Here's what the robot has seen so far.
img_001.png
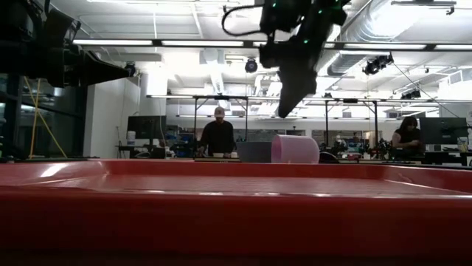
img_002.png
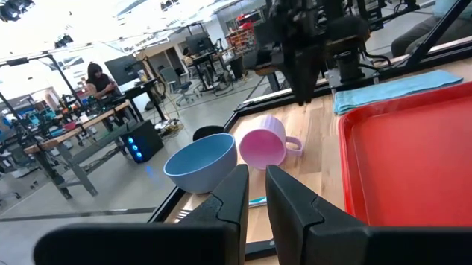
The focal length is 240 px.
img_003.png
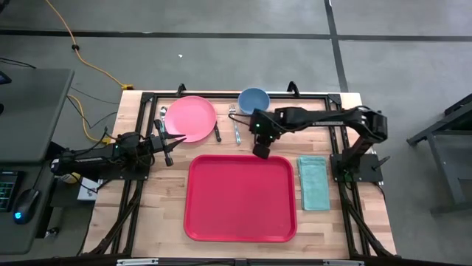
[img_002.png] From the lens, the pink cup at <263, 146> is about 1.5 ft away.
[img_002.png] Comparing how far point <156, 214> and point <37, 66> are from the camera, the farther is point <37, 66>.
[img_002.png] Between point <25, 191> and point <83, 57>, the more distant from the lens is point <83, 57>.
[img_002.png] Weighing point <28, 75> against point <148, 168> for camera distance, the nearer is point <148, 168>.
